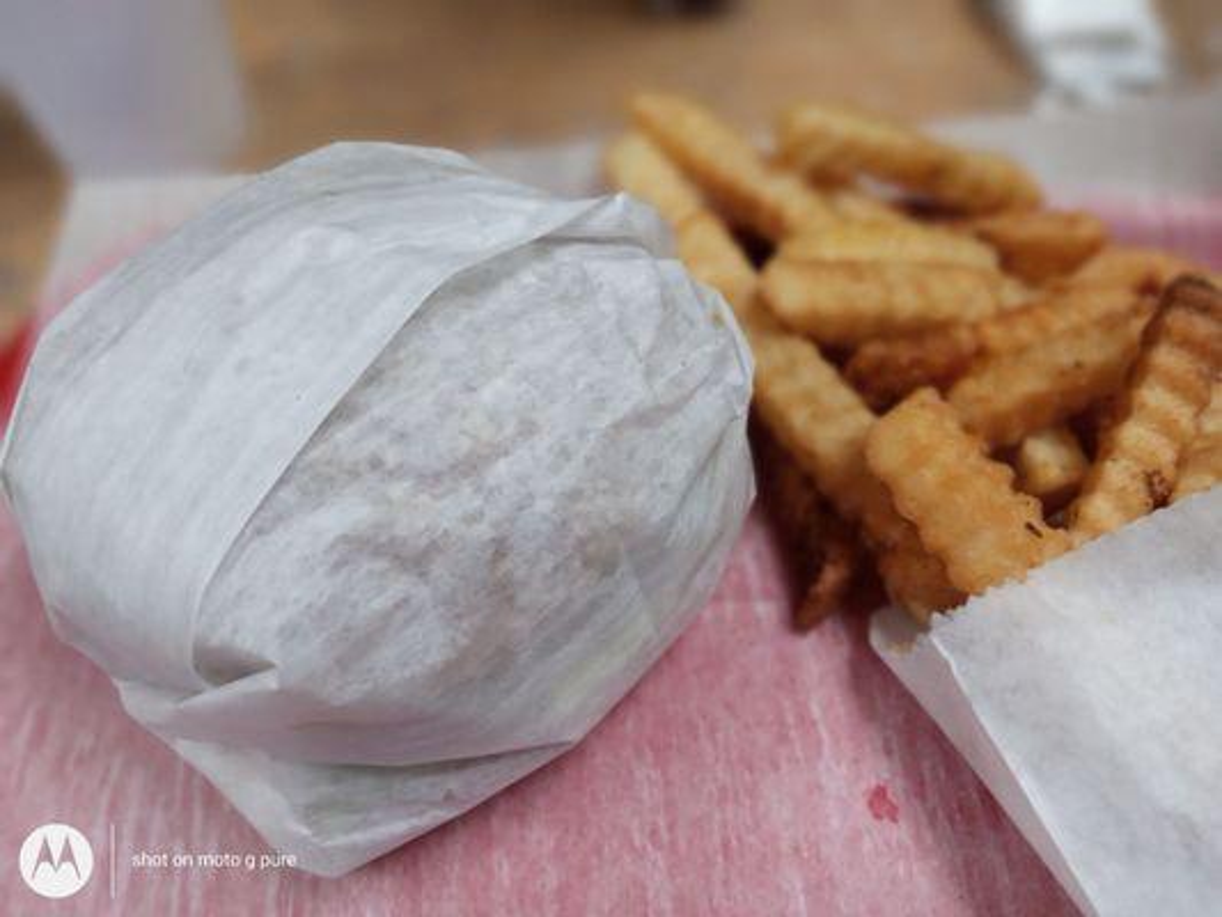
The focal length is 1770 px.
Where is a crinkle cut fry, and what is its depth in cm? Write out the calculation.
Position in the image: (975, 340)
Edge pixels: (849, 379), (1136, 294)
Size in the image = √((1136 - 849)² + (379 - 294)²) = 299 px
True size ≈ 5.5 cm
Depth = focal length × true size / size in the image = 1770 × 5.5 / 299 = 32.6 cm
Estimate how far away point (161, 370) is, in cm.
27.0
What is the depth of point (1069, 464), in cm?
31.3
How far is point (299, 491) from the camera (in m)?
0.26
